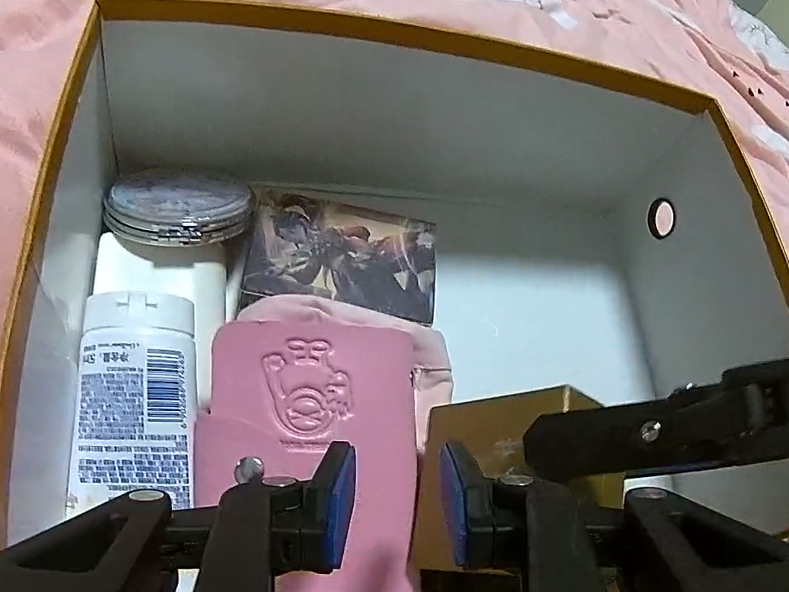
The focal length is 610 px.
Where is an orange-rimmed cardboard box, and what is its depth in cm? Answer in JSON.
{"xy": [400, 28], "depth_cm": 22.9}
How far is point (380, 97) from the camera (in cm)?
26.3
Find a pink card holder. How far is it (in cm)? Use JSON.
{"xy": [302, 404], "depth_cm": 20.5}
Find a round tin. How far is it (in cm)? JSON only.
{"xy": [177, 207], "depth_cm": 24.8}
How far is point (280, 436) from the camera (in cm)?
19.9
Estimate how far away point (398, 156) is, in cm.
30.3
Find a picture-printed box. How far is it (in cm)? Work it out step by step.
Position in the image: (342, 255)
Edge pixels: (248, 245), (436, 264)
Apparent size = sqrt((436 - 248)^2 + (264 - 245)^2) = 189 px
Real size: about 8.9 cm
Depth = focal length * real size / apparent size = 610 * 8.9 / 189 = 28.7 cm
